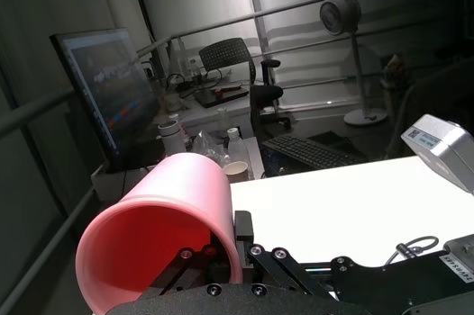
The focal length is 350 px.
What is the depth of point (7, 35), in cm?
124.6
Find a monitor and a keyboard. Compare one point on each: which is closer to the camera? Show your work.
Monitor: at (102, 91), depth ≈ 98.9 cm
Keyboard: at (314, 150), depth ≈ 120.4 cm
Compare the depths: 98.9 < 120.4
Closer: monitor
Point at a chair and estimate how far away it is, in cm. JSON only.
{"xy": [227, 52], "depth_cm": 294.8}
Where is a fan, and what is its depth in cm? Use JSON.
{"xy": [343, 18], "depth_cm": 242.5}
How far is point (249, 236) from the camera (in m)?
0.155
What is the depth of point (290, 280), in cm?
13.2
